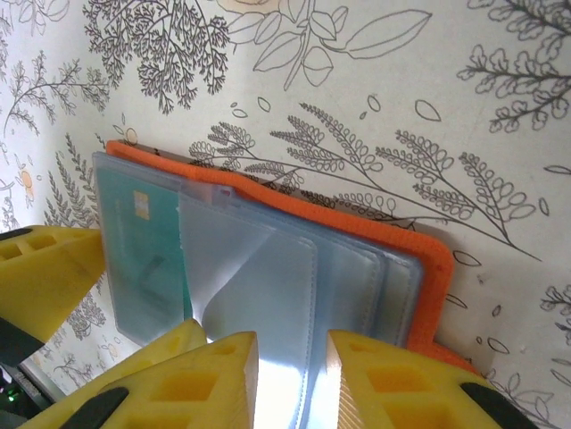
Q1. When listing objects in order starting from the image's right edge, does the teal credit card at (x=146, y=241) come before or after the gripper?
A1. after

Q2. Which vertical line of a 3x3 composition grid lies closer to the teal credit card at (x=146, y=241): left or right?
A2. left

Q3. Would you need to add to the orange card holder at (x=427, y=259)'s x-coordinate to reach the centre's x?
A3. no

